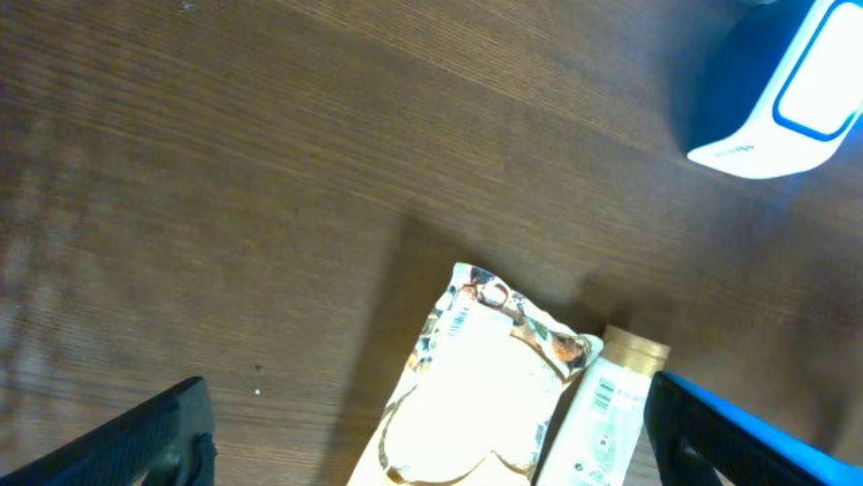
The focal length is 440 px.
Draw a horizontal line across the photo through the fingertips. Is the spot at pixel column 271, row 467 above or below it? Below
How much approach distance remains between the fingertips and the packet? 7 inches
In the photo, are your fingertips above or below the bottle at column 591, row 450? Above
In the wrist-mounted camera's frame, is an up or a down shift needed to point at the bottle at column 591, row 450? Down
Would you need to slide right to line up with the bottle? Yes
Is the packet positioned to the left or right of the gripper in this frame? Right
